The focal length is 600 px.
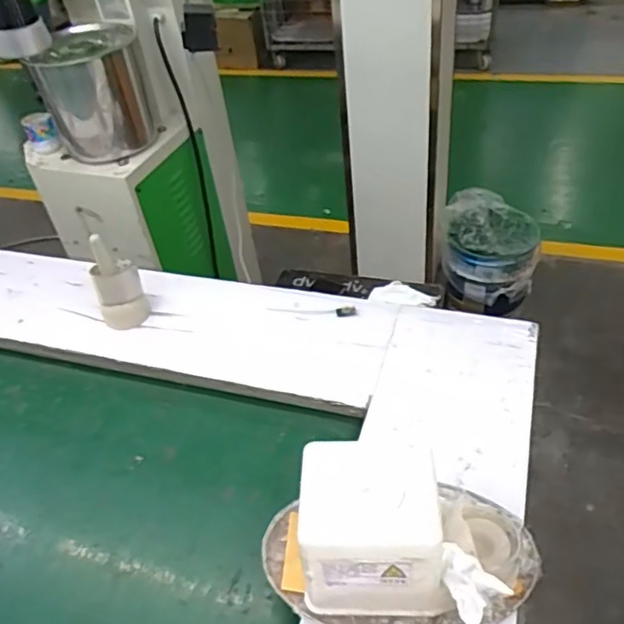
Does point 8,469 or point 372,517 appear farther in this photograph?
point 8,469

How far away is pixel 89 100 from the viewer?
1418 millimetres

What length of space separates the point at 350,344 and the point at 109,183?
29.94 inches

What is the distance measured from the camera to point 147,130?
1.505 m

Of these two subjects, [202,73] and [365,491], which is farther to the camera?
[202,73]

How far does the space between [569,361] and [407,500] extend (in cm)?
143.9

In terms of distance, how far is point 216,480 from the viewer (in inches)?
37.08

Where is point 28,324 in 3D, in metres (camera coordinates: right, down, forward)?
(-0.583, 0.025, 1.236)

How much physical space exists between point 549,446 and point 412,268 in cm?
71.2

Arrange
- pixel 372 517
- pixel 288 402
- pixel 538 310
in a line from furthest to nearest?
pixel 538 310 → pixel 288 402 → pixel 372 517

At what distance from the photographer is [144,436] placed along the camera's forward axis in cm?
102.5

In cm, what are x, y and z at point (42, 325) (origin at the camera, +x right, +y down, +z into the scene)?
(-54.8, 2.7, 122.2)

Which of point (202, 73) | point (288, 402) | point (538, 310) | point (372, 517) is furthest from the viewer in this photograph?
point (538, 310)

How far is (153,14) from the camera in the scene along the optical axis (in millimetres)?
1478

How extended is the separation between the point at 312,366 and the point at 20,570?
1.754ft

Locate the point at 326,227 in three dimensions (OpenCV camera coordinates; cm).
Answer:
(6.2, -37.3, 264.8)

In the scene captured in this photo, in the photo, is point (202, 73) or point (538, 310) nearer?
point (202, 73)

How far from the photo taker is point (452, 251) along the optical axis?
2.001 m

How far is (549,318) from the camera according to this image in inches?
82.81

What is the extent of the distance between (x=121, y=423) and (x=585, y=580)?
1.146 metres

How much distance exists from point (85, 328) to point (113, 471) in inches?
12.75

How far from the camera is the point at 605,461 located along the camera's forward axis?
1656 millimetres

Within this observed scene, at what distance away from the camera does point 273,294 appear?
1183 mm
